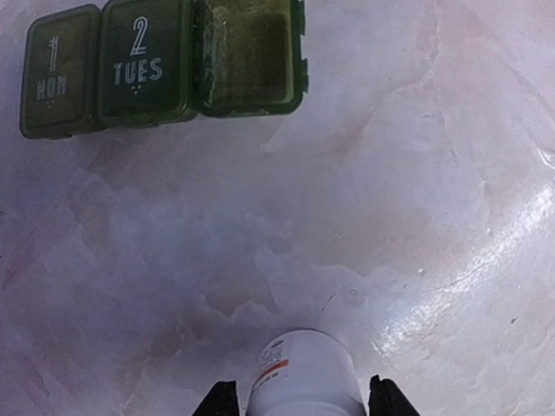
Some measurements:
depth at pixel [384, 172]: 11.7cm.
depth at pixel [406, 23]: 11.3cm.
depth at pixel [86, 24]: 9.5cm.
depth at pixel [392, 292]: 11.9cm.
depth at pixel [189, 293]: 12.3cm.
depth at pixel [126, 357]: 12.7cm.
